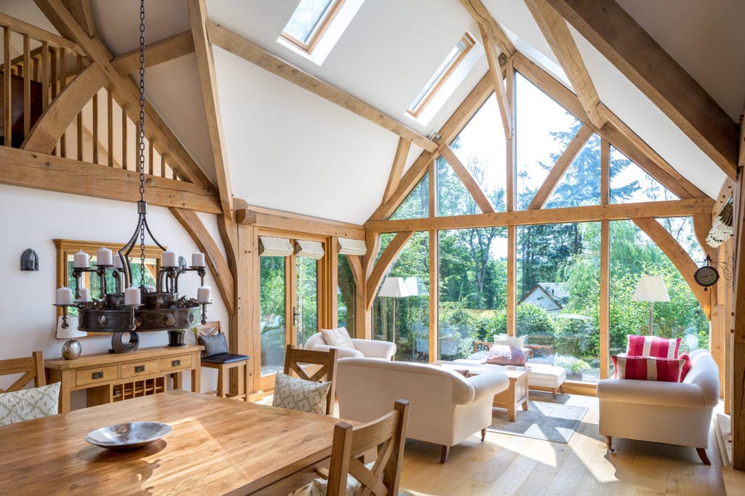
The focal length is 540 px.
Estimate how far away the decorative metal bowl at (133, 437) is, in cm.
239.5
